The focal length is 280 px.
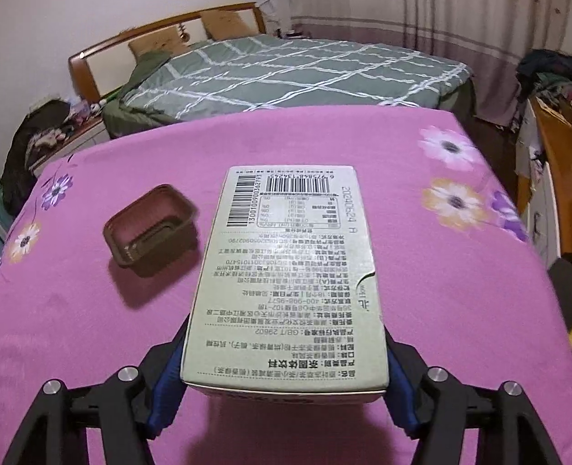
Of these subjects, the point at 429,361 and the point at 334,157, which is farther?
the point at 334,157

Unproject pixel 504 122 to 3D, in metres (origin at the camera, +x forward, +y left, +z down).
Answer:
(1.859, -2.027, -1.058)

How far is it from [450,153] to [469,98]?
65.26 inches

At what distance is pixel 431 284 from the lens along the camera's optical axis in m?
0.161

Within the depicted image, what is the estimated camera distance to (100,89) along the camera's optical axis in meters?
1.550

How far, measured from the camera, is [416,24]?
1.912 meters

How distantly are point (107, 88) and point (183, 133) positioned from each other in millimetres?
2007

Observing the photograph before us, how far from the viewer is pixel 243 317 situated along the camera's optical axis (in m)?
0.096

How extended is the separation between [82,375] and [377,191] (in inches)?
10.41

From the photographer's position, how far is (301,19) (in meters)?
2.600

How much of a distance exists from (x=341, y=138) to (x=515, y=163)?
222.7 cm

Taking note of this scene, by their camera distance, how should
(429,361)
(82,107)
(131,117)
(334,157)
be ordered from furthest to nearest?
(82,107), (131,117), (334,157), (429,361)

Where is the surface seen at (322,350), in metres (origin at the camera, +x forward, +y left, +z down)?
(0.087, -0.012, 0.039)

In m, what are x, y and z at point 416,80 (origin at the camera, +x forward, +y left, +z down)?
(0.964, -0.549, -0.644)

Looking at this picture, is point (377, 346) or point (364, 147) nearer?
point (377, 346)

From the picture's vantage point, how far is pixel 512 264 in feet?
0.525

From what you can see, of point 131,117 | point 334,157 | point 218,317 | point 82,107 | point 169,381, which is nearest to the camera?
point 169,381

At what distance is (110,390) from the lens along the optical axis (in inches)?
2.31

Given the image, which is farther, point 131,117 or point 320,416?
point 131,117

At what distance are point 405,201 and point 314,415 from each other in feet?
0.566

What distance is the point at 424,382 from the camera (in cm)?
6.7

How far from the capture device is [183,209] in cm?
19.8

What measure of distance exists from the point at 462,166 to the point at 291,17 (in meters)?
3.499
